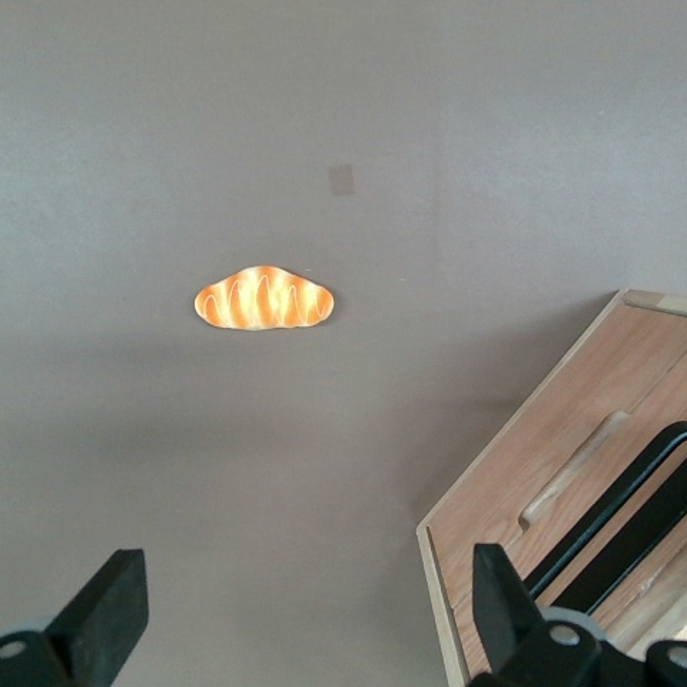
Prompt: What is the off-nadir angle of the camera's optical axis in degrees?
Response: Roughly 9°

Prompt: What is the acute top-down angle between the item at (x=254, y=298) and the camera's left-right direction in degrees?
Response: Roughly 0°

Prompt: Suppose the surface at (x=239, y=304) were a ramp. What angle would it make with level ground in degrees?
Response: Roughly 0°

